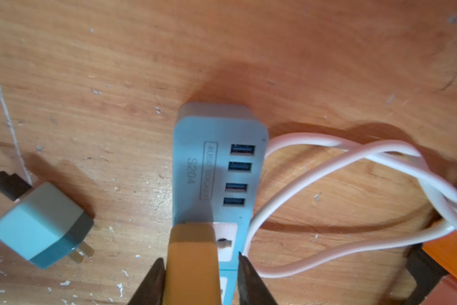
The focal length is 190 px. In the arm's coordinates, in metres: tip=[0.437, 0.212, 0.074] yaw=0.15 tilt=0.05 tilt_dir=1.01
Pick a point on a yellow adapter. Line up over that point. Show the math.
Yellow adapter: pixel (192, 287)
Going straight down, the gripper lands at: (203, 267)
Gap right in the image ~ -0.006 m
Gap up in the image ~ 0.006 m (measured parallel to the ground, though from here the point appears below the landing spot)
Image right, in the arm's axes = (cos(yaw), sin(yaw)) = (cos(0.15), sin(0.15)) = (0.989, 0.149)
Image up, in the arm's axes = (-sin(yaw), cos(yaw)) = (-0.149, 0.989)
Move = gap right * image right + gap up * image up = -0.006 * (0.989, 0.149) + 0.006 * (-0.149, 0.989) = (-0.007, 0.005) m
Target = tip + move = (0.437, 0.212) + (-0.007, 0.005) = (0.430, 0.217) m
Distance to move = sqrt((-0.007)**2 + 0.005**2) = 0.009 m
Already lined up (within 0.02 m)? 0.009 < 0.02, so yes
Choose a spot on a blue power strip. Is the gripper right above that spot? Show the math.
Blue power strip: pixel (201, 172)
Going straight down, the gripper lands at: (203, 267)
Gap right in the image ~ -0.001 m
Gap up in the image ~ 0.041 m
Image right, in the arm's axes = (cos(yaw), sin(yaw)) = (cos(0.15), sin(0.15)) = (0.989, 0.149)
Image up, in the arm's axes = (-sin(yaw), cos(yaw)) = (-0.149, 0.989)
Move = gap right * image right + gap up * image up = -0.001 * (0.989, 0.149) + 0.041 * (-0.149, 0.989) = (-0.007, 0.040) m
Target = tip + move = (0.437, 0.212) + (-0.007, 0.040) = (0.430, 0.252) m
Distance to move = sqrt((-0.007)**2 + 0.040**2) = 0.041 m
Lined up (within 0.02 m)? 0.041 >= 0.02, so no
